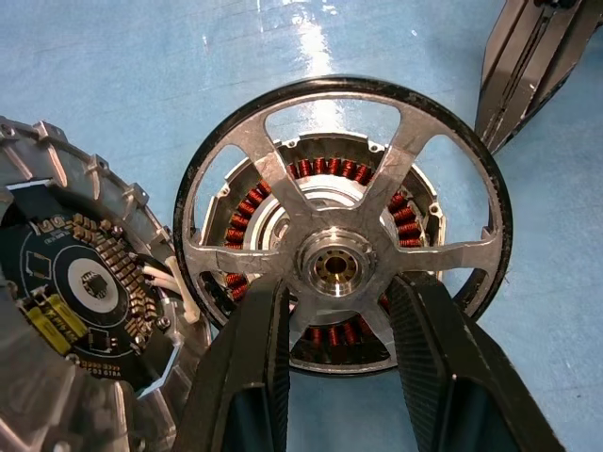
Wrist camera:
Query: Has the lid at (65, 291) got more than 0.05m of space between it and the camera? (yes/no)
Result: yes
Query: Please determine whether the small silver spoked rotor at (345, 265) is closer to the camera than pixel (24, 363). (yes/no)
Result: no
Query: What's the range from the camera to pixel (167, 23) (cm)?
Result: 23.3
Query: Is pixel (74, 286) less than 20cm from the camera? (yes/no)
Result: yes
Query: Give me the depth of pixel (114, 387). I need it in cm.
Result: 8.2
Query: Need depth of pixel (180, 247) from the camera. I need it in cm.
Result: 9.9
